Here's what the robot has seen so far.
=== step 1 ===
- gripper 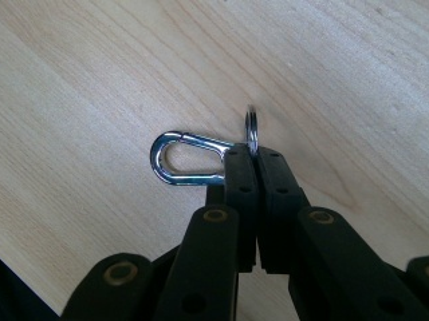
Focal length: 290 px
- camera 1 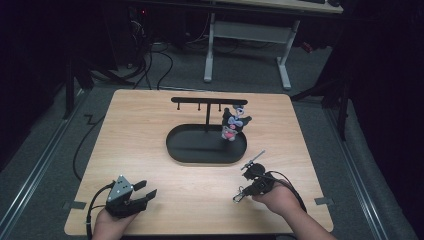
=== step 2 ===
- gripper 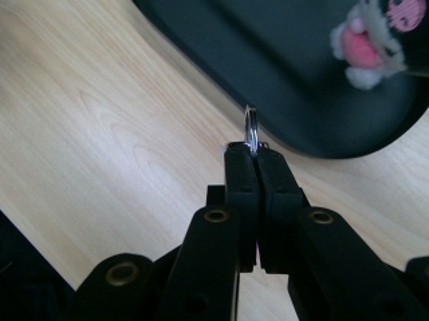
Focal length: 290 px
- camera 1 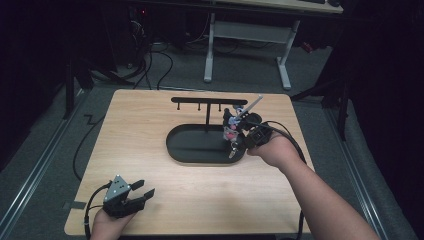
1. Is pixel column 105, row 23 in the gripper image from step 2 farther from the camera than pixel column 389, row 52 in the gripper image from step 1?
yes
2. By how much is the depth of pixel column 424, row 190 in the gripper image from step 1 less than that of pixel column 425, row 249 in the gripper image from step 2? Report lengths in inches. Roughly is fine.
5 inches
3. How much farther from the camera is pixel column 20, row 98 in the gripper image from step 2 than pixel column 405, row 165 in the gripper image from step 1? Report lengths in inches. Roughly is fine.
7 inches
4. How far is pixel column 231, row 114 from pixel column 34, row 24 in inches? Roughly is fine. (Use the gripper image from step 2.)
9 inches
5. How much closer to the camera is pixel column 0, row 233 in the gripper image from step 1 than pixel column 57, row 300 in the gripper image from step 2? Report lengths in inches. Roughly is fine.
8 inches
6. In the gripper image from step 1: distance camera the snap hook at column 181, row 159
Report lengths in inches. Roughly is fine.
5 inches
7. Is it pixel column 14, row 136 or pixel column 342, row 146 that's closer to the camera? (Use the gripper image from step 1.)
pixel column 342, row 146
